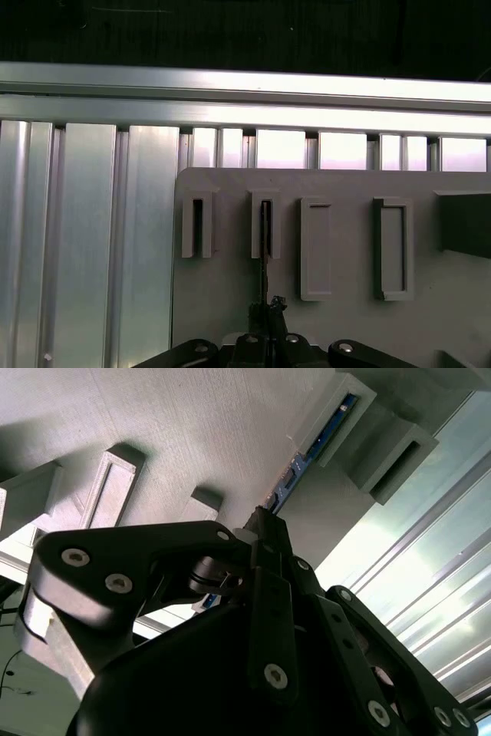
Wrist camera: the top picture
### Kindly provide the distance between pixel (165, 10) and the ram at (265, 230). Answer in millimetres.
Approximately 1083 mm.

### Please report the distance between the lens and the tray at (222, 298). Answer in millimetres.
Approximately 180 mm.

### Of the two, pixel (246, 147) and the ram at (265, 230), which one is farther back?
Pixel (246, 147).

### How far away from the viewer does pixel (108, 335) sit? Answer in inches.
Approximately 7.2 in.

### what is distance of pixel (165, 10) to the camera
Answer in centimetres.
Approximately 100.8 cm.

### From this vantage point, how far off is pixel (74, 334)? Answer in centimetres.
Approximately 18.2 cm.

